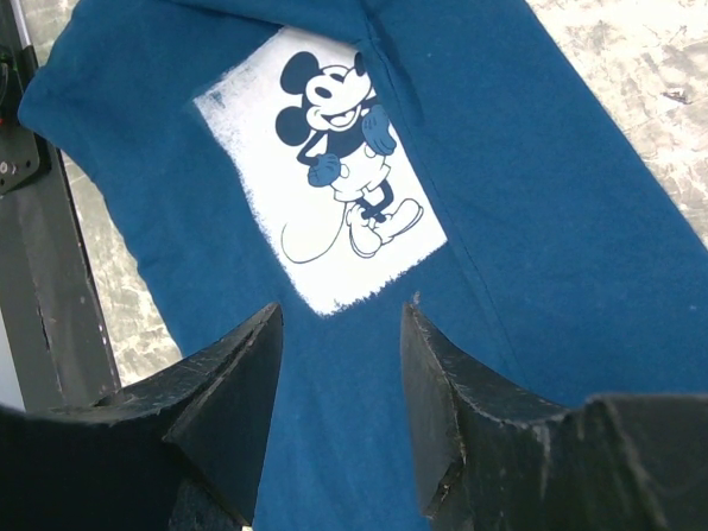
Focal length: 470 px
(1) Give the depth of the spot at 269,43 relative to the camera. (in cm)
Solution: about 31.1 cm
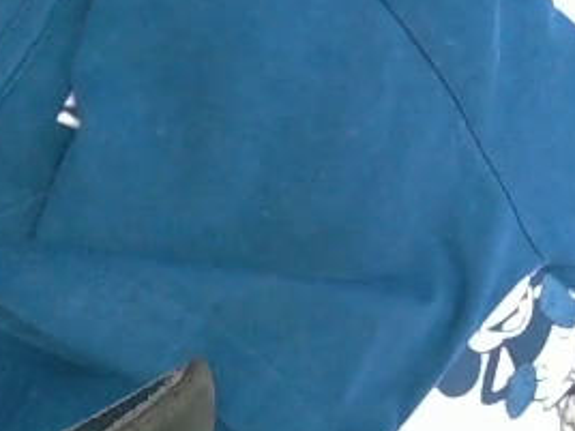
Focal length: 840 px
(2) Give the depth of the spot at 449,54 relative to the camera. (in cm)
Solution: about 30.5 cm
